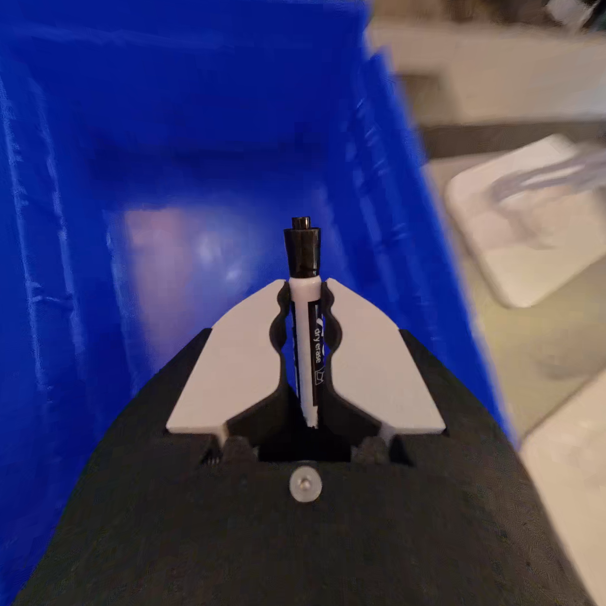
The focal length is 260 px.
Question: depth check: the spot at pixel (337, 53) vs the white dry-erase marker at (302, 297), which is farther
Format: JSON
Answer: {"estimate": "spot at pixel (337, 53)"}

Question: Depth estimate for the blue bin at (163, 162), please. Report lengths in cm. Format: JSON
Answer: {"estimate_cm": 22.1}

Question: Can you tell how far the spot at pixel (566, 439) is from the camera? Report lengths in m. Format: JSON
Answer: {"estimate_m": 0.271}

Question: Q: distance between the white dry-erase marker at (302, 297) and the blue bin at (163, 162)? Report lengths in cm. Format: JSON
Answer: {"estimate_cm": 18.9}

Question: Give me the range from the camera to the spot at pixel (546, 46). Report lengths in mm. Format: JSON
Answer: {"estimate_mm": 405}

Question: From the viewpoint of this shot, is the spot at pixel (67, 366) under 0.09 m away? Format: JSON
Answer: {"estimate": false}

